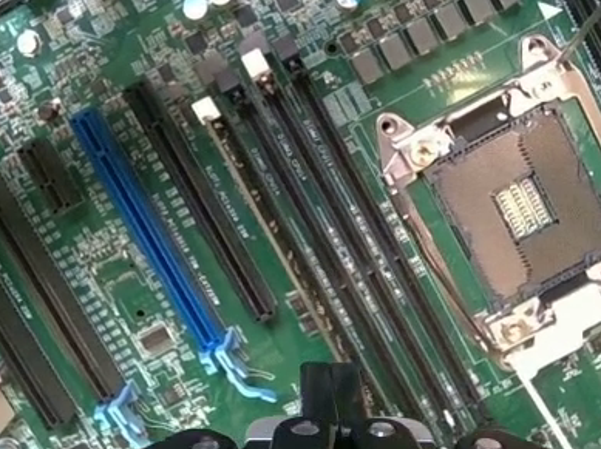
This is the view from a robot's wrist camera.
Question: Would you say the empty processor socket seen at <530, 210> is wider than 10 cm? Reply YES or NO.
Answer: NO

Question: How far does the empty processor socket seen at <530, 210> lie from the point of view of this shot (centimeters)?
Answer: 21.2

